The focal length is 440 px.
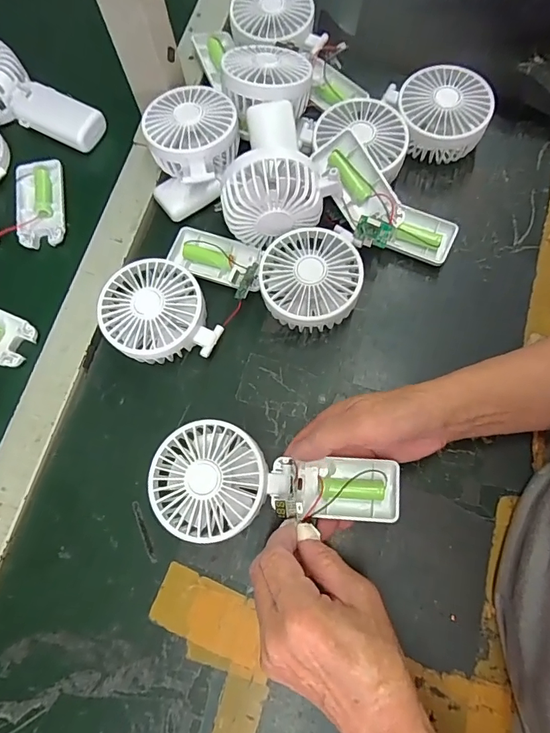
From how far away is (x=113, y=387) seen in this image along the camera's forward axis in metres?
0.397

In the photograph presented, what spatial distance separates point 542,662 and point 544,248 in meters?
0.337

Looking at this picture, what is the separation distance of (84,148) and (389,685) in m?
0.532

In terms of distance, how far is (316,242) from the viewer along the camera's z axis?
1.314 ft

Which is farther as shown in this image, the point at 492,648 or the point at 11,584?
the point at 11,584

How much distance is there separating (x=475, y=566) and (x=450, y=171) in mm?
367

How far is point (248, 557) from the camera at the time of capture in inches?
13.62

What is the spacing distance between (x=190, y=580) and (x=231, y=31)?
540 millimetres

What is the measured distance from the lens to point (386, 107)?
415mm

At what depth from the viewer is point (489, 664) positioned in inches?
12.13

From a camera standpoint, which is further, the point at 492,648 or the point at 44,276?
the point at 44,276

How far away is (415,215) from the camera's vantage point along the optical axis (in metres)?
0.413

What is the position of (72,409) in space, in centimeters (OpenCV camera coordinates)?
(-17.8, 3.8, 38.9)

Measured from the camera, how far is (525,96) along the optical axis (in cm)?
43.4

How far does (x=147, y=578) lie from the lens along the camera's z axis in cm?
34.4

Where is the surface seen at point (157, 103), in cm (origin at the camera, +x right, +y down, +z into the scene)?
(-11.0, -24.4, 41.9)

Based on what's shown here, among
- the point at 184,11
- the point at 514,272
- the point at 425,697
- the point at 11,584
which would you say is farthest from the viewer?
the point at 184,11

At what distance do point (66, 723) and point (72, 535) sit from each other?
0.429 feet

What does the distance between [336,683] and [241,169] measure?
1.174ft

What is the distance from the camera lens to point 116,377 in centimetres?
39.9

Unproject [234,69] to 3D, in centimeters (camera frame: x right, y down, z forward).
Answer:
(-3.7, -27.3, 41.4)

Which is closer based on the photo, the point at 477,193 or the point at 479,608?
the point at 479,608

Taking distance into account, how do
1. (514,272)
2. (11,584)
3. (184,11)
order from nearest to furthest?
(11,584) < (514,272) < (184,11)
